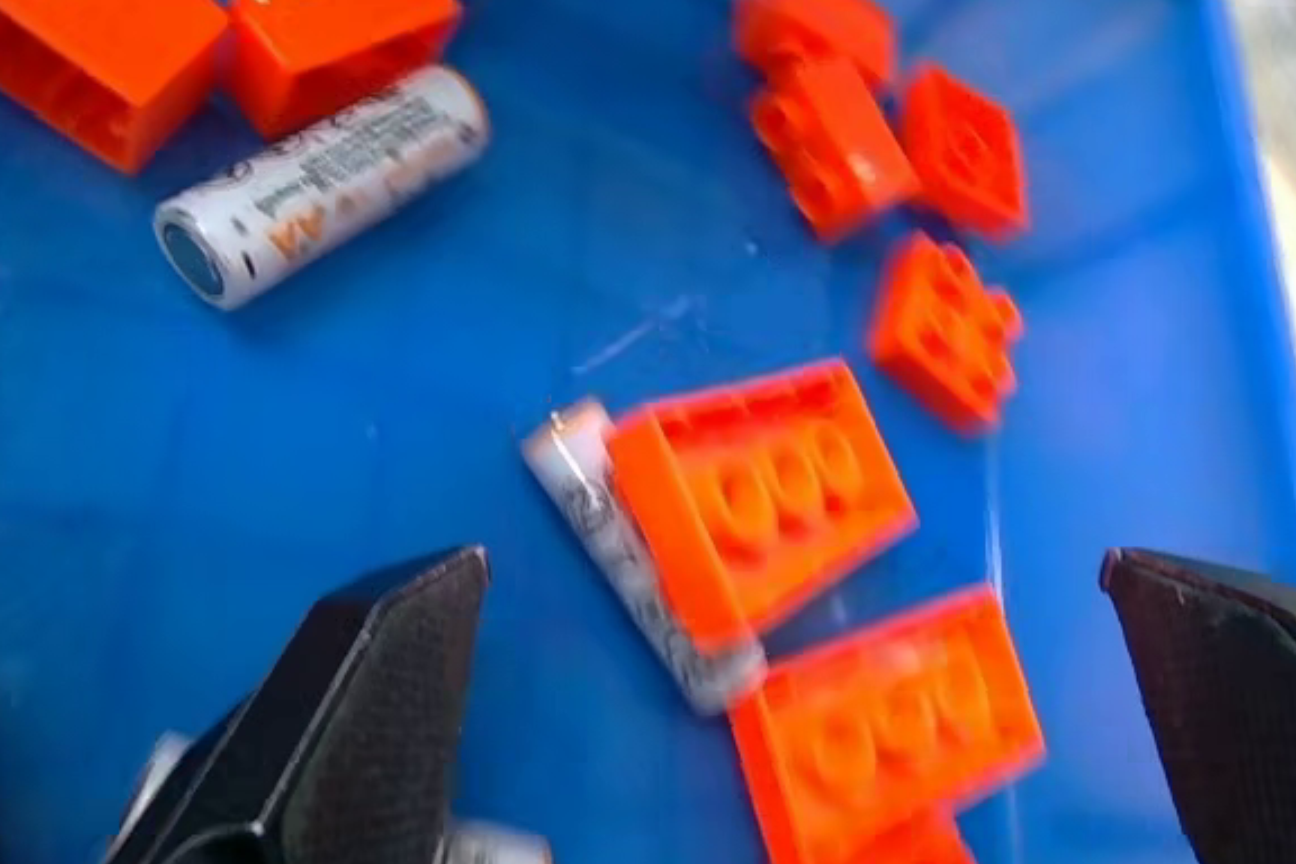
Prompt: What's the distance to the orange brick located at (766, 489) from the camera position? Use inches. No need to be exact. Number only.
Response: 5

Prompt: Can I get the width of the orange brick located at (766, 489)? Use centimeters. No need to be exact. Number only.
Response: 3

